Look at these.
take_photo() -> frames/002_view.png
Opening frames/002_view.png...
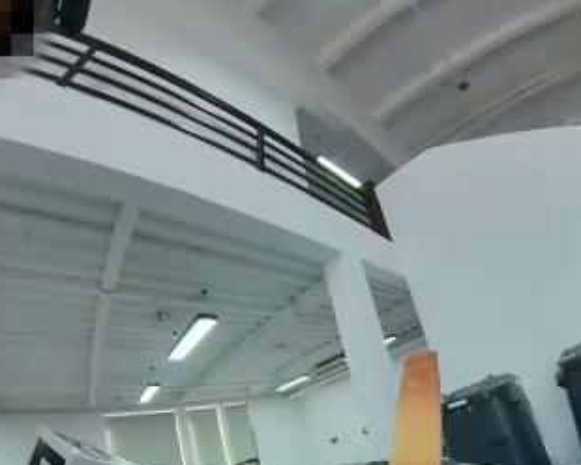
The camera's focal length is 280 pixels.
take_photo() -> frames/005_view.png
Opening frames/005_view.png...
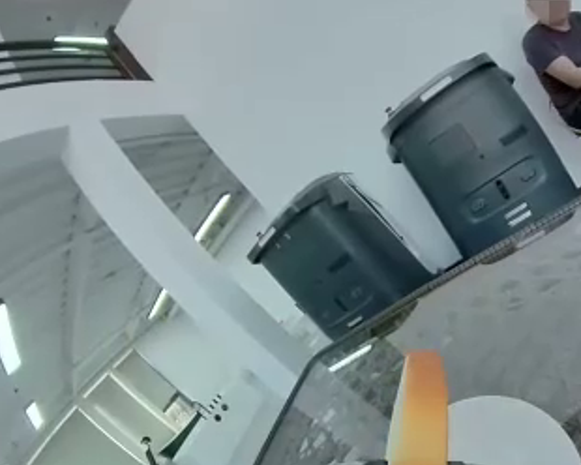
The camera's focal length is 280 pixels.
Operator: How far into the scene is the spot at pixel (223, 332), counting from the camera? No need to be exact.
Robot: approx. 1.6 meters
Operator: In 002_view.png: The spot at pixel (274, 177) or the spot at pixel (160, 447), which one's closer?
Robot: the spot at pixel (274, 177)
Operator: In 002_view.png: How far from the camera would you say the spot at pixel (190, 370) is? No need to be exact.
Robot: approx. 4.7 meters
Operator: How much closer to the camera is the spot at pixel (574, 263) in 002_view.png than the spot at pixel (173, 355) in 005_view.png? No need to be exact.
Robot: 4.6 meters
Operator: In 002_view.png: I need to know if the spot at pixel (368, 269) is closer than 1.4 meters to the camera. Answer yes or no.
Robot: no
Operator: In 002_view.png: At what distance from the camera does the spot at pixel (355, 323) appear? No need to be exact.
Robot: approx. 2.0 meters
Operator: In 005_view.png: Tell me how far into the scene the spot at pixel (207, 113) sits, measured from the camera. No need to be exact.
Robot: approx. 2.4 meters
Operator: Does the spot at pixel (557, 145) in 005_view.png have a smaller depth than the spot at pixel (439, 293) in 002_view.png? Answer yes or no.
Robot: yes
